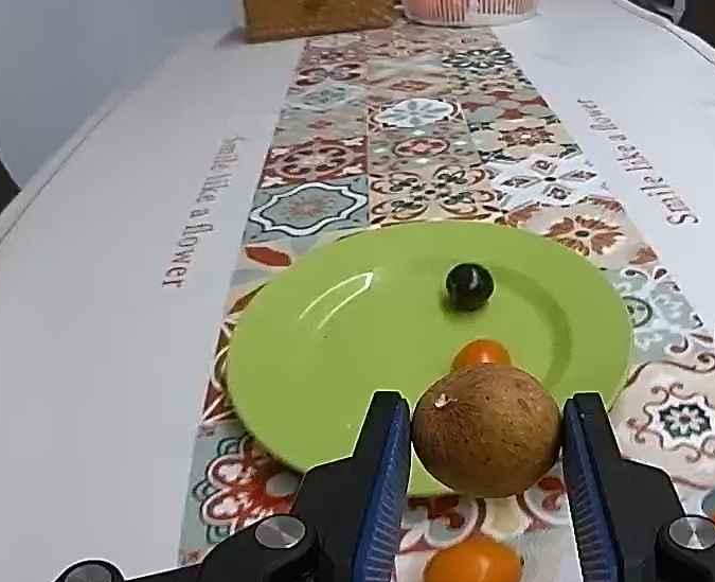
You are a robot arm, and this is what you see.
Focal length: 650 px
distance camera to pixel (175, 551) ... 0.28 meters
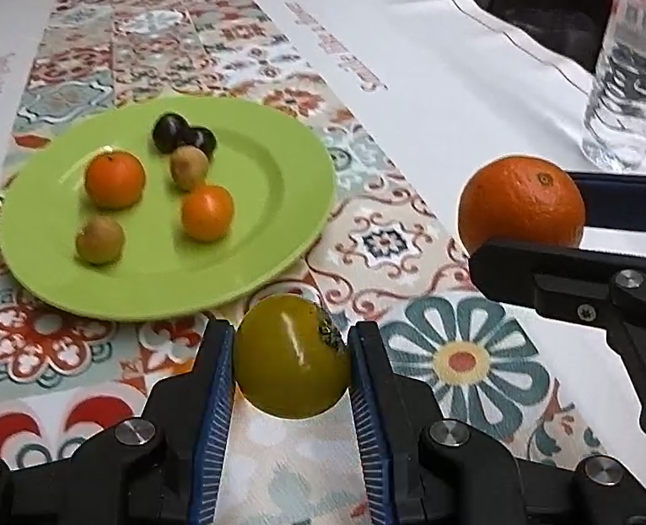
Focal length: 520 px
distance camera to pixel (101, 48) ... 0.52 meters
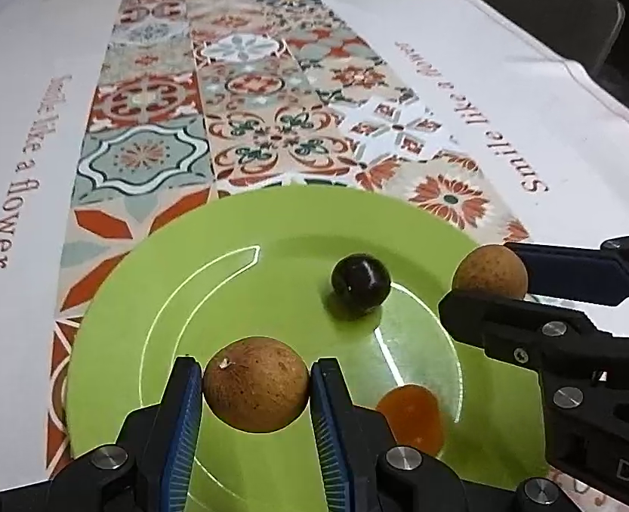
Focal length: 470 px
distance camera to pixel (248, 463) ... 0.17 meters
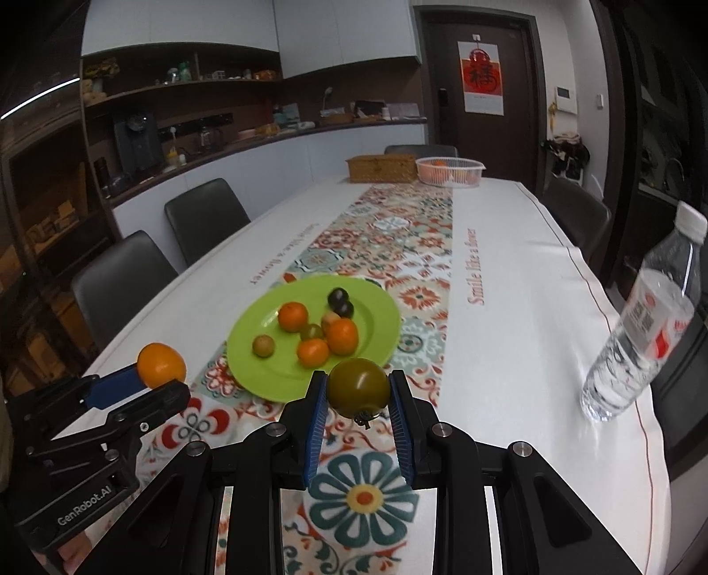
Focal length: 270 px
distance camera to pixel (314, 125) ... 1.86 meters
